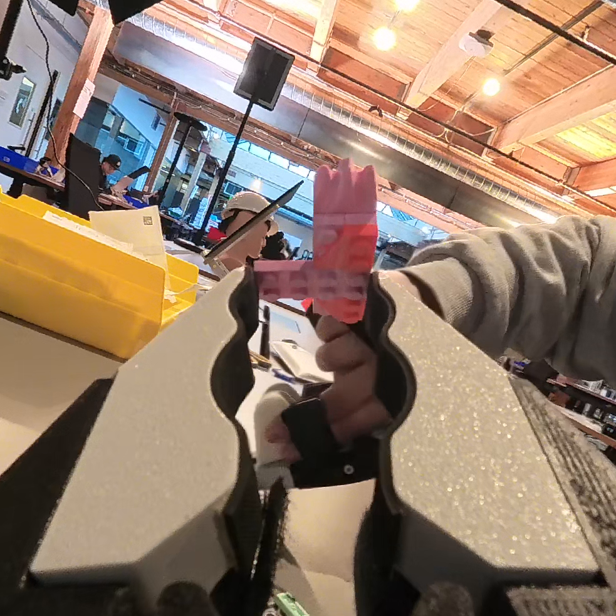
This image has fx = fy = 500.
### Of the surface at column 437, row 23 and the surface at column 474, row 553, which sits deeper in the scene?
Probably the surface at column 437, row 23.

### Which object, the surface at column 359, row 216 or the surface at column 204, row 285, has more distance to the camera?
The surface at column 204, row 285 is the more distant one.

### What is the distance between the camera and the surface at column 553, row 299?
It's about 409 millimetres away.

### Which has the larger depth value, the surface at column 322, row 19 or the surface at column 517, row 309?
The surface at column 322, row 19, it's more distant.

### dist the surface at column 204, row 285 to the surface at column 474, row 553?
roughly 1613 millimetres

